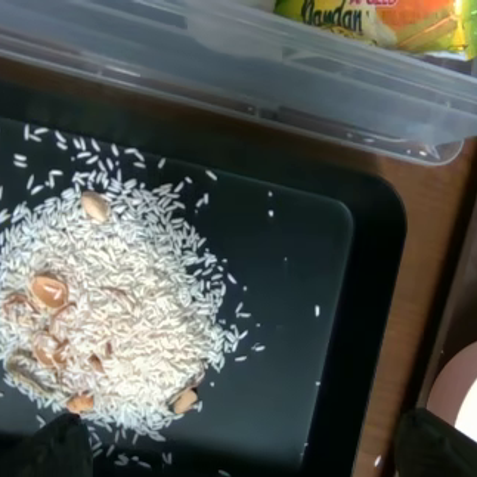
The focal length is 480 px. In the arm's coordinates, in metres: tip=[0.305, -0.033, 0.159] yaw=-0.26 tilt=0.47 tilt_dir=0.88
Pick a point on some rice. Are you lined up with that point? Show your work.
Rice: at (110, 302)
Spot straight below the gripper: (171, 319)
Offset right in the picture: about -0.031 m
Offset up in the picture: about 0.009 m
Picture right, in the arm's axes = (cos(yaw), sin(yaw)) = (cos(-0.26), sin(-0.26)) = (0.966, -0.257)
Picture up, in the arm's axes = (-sin(yaw), cos(yaw)) = (0.257, 0.966)
Move = offset right * picture right + offset up * picture up = -0.031 * (0.966, -0.257) + 0.009 * (0.257, 0.966) = (-0.028, 0.017) m
Goal = tip + move = (0.305, -0.033) + (-0.028, 0.017) = (0.277, -0.016) m
Length of the move = sqrt((-0.028)^2 + 0.017^2) = 0.033 m
Lined up (within 0.02 m)? 0.033 >= 0.02, so no
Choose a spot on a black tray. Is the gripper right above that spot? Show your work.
Black tray: at (375, 340)
Spot straight below the gripper: (171, 319)
Offset right in the picture: about 0.102 m
Offset up in the picture: about -0.008 m
Picture right, in the arm's axes = (cos(yaw), sin(yaw)) = (cos(-0.26), sin(-0.26)) = (0.966, -0.257)
Picture up, in the arm's axes = (-sin(yaw), cos(yaw)) = (0.257, 0.966)
Move = offset right * picture right + offset up * picture up = 0.102 * (0.966, -0.257) + (-0.008) * (0.257, 0.966) = (0.096, -0.034) m
Goal = tip + move = (0.305, -0.033) + (0.096, -0.034) = (0.401, -0.067) m
Length of the move = sqrt(0.096^2 + (-0.034)^2) = 0.102 m
Lined up (within 0.02 m)? 0.102 >= 0.02, so no
